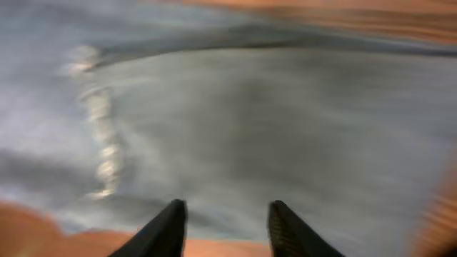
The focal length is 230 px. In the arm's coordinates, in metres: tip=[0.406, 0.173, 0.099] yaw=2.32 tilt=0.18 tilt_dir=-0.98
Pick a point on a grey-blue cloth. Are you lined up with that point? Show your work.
Grey-blue cloth: pixel (250, 121)
Where the gripper would land: (249, 121)
Gap right in the picture ≈ 0.001 m
Gap up in the picture ≈ -0.001 m
Picture right, in the arm's axes = (cos(yaw), sin(yaw)) = (cos(2.32), sin(2.32)) = (-0.681, 0.732)
Picture up, in the arm's axes = (-sin(yaw), cos(yaw)) = (-0.732, -0.681)
Move = gap right · picture right + gap up · picture up = 0.001 · (-0.681, 0.732) + (-0.001) · (-0.732, -0.681) = (0.000, 0.001) m
Goal = tip + move = (0.406, 0.173) + (0.000, 0.001) = (0.406, 0.174) m
Length of the move = √(0.000² + 0.001²) = 0.001 m
Lined up (within 0.02 m)? 0.001 < 0.02, so yes
